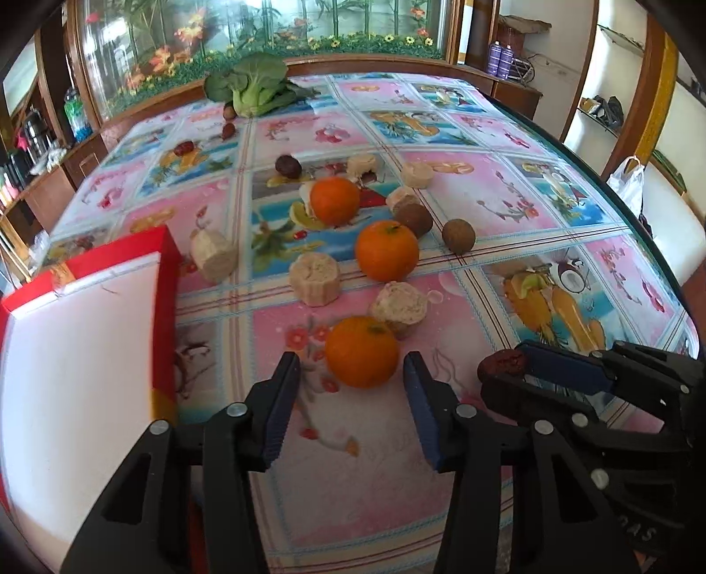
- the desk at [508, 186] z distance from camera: 0.231 m
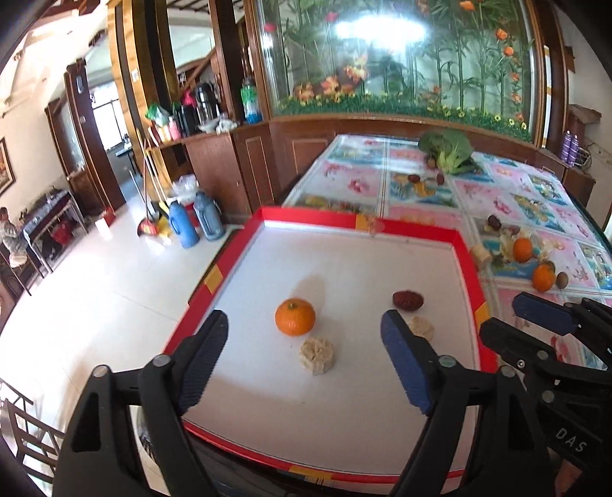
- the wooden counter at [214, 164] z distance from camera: 1.451 m
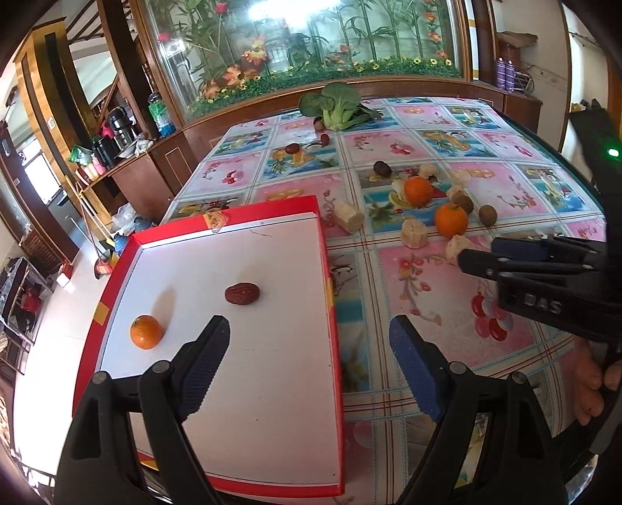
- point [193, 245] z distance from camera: 0.271 m
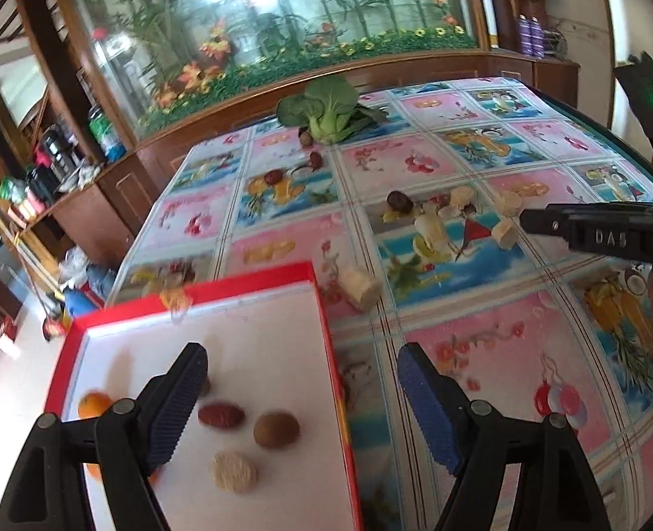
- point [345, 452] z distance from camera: 0.126 m
